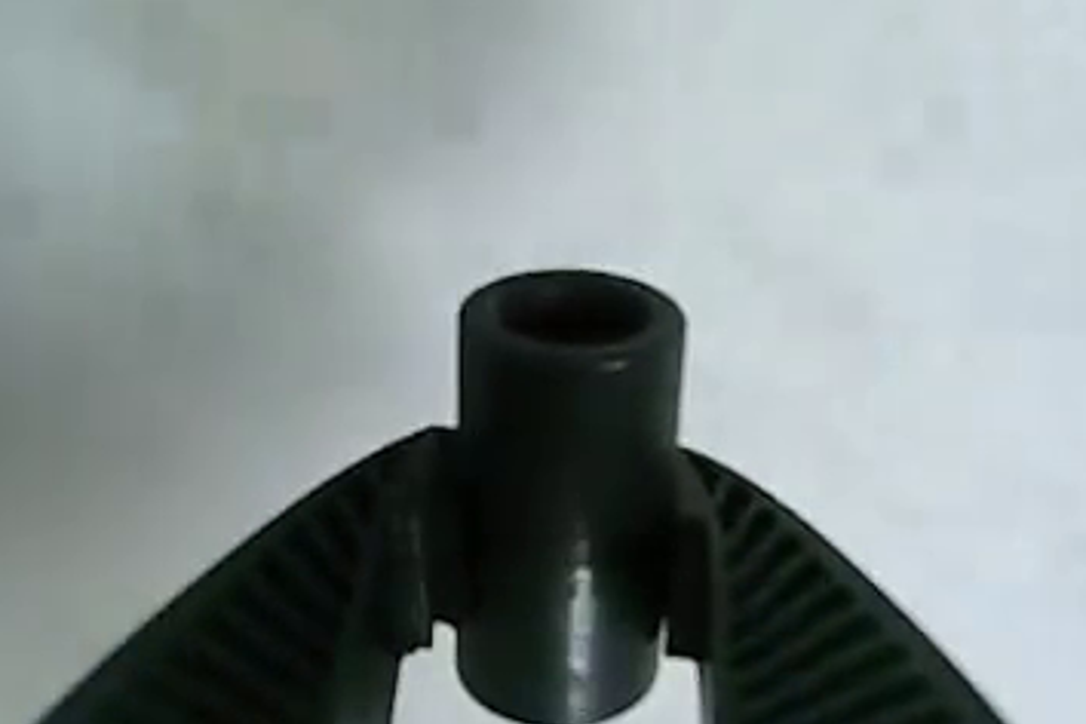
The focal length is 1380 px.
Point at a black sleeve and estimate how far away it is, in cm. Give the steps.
Position in the image: (566, 366)
Edge pixels: (446, 484), (683, 514)
Apparent size = √((683 − 446)² + (514 − 484)²) = 239 px
Real size ≈ 2.1 cm
Depth = focal length × real size / apparent size = 1380 × 2.1 / 239 = 12.1 cm
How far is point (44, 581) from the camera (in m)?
0.180
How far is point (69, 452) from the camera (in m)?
0.169
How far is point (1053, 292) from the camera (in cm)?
15.5
